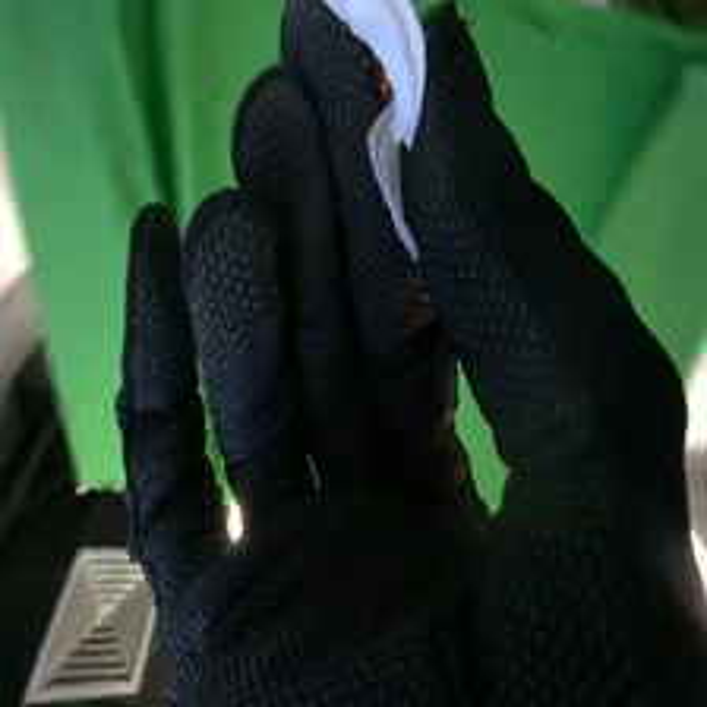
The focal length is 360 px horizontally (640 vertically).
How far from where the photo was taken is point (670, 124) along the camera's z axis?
33.91 inches

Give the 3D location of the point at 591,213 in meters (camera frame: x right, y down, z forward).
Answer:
(0.630, -0.208, 0.949)

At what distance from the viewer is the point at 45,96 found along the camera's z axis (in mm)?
752

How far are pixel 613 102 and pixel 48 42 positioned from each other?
1.259m

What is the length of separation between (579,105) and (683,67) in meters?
0.225

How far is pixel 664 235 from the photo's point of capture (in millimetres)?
968

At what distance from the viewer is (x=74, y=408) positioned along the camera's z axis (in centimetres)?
101.6

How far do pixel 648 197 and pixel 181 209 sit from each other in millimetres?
1196

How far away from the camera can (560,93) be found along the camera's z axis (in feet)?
2.804

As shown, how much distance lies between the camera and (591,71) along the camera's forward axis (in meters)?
0.843

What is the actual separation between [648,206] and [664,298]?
220mm

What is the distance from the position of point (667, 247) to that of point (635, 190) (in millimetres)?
174

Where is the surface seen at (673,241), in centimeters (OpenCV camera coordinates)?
(87.6, -17.0, 97.7)

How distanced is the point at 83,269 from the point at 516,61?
109.7cm

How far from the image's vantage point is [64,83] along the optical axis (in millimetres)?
751

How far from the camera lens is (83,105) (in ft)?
2.522

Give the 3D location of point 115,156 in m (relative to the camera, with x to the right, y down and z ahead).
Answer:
(-0.551, -0.250, 0.808)

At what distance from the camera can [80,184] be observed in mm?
822
